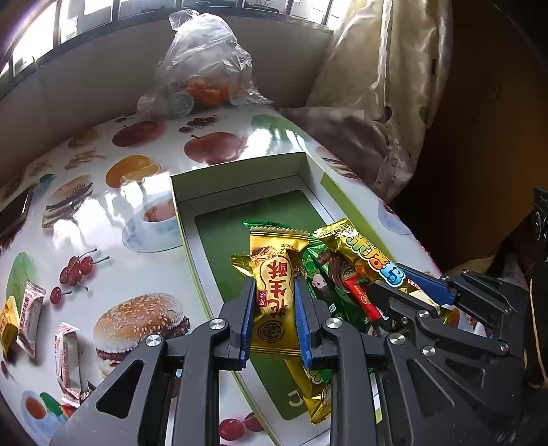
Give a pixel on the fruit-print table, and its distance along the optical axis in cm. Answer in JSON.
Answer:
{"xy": [103, 240], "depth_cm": 15.7}

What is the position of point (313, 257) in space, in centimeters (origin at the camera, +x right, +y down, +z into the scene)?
(3.4, 2.2, 16.9)

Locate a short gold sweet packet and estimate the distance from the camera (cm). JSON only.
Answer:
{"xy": [274, 274], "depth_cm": 11.5}

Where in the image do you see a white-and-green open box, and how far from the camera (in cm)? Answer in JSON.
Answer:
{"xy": [240, 175], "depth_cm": 20.7}

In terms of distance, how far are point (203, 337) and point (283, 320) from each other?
4.7 cm

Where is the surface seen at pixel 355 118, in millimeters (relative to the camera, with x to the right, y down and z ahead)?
(215, -290, 462)

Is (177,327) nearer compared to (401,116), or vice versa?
(177,327)

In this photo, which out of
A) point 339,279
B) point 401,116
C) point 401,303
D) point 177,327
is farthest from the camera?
point 401,116

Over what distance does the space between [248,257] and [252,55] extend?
1.672 feet

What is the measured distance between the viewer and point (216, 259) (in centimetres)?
16.9

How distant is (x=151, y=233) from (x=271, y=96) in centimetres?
51.7

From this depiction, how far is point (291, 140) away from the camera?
11.79 inches

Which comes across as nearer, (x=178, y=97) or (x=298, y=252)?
(x=298, y=252)

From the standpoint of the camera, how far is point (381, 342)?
0.067 meters

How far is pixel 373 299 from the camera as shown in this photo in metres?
0.128

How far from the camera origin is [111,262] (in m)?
0.147

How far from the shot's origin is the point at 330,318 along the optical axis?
8.1cm

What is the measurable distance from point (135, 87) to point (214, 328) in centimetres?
47.9

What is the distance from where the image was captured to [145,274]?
15.0cm

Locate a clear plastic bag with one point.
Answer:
(202, 75)

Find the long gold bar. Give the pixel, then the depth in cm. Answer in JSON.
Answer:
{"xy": [363, 250], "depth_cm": 14.3}

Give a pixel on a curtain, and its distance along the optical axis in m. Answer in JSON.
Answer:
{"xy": [377, 86], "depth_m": 0.419}

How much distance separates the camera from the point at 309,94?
1.818 feet
